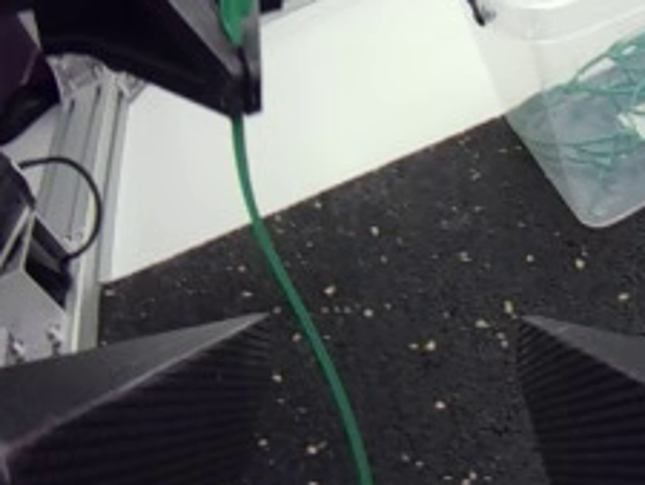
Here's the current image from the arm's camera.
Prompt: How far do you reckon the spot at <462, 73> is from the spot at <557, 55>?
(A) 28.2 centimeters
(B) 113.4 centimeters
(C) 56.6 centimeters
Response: (A) 28.2 centimeters

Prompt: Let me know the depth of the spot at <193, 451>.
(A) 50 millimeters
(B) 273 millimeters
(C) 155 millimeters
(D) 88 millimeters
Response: (D) 88 millimeters

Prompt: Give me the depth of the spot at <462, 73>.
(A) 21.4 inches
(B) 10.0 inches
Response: (A) 21.4 inches

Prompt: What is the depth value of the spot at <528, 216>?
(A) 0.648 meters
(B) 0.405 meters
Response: (B) 0.405 meters

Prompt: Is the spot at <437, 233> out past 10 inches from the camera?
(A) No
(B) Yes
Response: (B) Yes

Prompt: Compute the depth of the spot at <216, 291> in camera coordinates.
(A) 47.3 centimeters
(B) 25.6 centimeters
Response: (A) 47.3 centimeters

